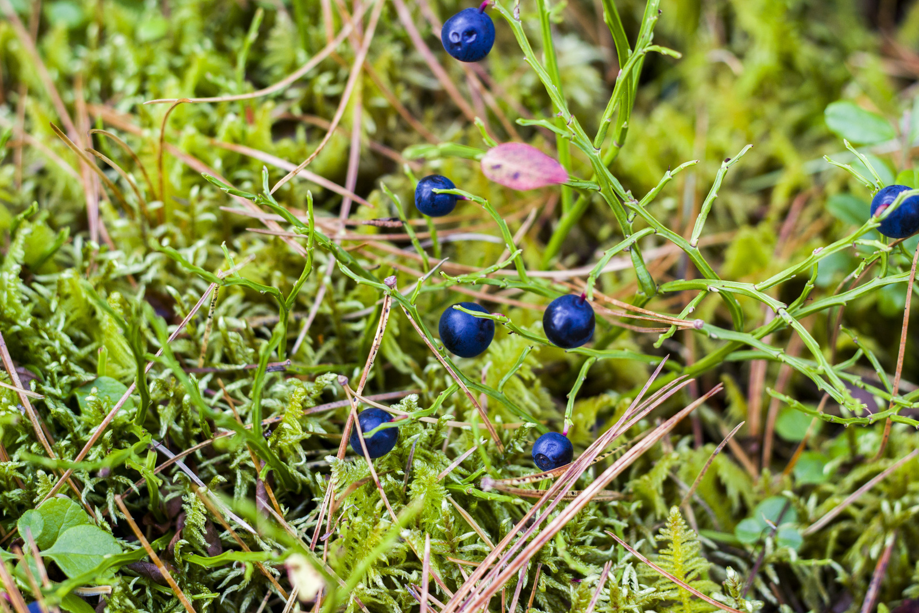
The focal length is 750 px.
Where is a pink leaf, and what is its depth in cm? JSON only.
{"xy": [522, 167], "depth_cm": 10.9}
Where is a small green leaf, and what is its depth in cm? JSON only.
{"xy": [82, 548], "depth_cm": 11.5}
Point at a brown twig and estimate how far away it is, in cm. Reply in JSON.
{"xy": [457, 380], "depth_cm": 12.3}
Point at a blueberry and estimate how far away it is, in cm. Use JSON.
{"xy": [569, 321], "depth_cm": 10.8}
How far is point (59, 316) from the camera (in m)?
0.139
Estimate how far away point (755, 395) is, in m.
0.163
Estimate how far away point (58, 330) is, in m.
0.137
